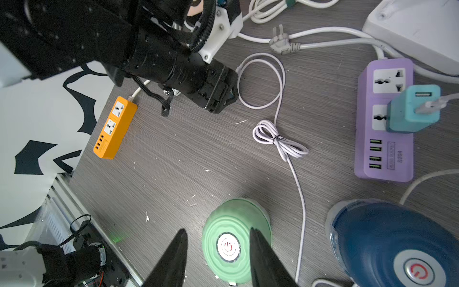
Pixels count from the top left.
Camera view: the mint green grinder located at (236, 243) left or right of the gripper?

Right.

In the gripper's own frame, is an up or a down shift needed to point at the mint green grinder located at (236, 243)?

Down.

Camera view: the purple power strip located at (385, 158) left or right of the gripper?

Right.

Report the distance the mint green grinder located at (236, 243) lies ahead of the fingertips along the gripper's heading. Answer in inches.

2.1 in.

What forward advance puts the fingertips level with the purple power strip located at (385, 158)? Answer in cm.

11.8 cm.

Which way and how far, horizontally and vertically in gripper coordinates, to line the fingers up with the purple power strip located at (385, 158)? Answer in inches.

8.3 in to the right; 0.8 in down.

